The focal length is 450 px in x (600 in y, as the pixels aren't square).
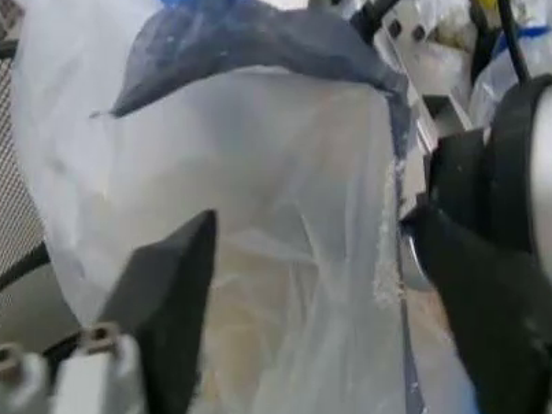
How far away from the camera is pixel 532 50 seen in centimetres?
72.6

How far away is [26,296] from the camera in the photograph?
1.927 feet

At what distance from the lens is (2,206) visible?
1.626 feet

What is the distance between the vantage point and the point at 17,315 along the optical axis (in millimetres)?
573
